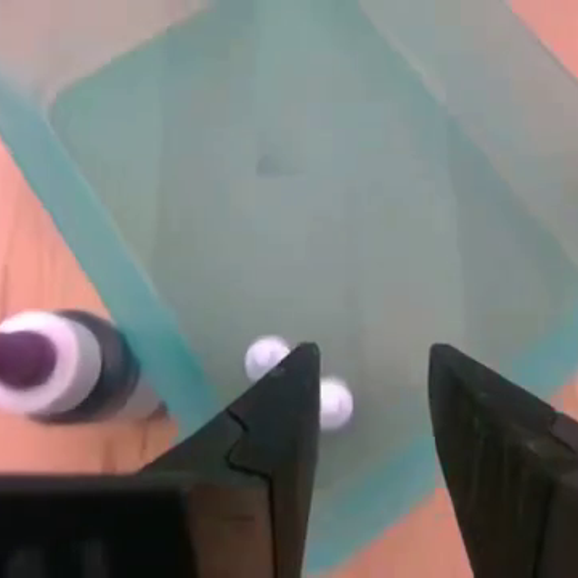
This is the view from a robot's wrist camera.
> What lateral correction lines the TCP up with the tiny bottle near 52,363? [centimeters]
Around 8.3 centimeters left.
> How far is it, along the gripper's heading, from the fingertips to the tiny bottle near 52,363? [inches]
0.9 inches more.
